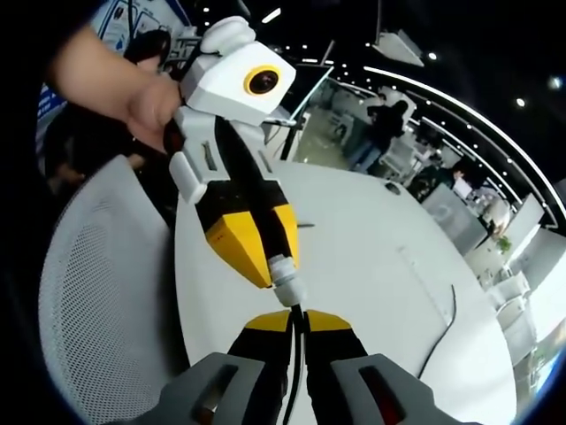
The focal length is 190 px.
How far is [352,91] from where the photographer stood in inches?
151.83

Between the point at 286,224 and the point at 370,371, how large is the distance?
99mm

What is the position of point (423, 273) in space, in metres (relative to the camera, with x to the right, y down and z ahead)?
(0.416, 0.168, 0.468)

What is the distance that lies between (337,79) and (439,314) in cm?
582.6

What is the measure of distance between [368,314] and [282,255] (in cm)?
29.8

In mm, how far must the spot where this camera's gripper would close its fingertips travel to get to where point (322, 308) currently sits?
201

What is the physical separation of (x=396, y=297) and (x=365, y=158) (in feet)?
8.88

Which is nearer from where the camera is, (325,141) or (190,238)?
(190,238)

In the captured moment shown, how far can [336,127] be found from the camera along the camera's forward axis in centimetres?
405.5

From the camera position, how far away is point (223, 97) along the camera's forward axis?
0.10m

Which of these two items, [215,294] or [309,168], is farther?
[309,168]

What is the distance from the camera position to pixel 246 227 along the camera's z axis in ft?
0.33

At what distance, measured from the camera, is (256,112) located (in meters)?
0.13

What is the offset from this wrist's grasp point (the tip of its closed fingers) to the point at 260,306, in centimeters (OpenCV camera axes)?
(-5.2, 7.3, 14.0)

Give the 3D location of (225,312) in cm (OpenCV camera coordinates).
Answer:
(-9.5, 13.6, 23.8)

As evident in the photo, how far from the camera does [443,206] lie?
2.792 feet

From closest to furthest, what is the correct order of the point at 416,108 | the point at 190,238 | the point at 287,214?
the point at 287,214 < the point at 190,238 < the point at 416,108

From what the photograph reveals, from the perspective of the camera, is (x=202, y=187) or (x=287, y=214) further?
(x=287, y=214)

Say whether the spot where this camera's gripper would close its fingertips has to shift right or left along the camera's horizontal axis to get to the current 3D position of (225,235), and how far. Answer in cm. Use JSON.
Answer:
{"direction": "left", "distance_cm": 3.9}

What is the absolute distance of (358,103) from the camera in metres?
3.77

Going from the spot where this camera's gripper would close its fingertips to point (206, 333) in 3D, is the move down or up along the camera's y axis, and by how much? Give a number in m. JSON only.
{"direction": "down", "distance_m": 0.095}

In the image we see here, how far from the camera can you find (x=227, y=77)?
0.09 meters

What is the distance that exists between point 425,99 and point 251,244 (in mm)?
5748

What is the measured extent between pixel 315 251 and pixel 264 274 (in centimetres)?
30.0

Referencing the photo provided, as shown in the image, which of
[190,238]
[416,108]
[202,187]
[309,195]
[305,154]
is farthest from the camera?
[416,108]

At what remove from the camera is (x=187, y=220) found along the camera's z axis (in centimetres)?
33.4

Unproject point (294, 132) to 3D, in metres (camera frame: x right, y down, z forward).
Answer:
(0.012, -0.373, 0.738)
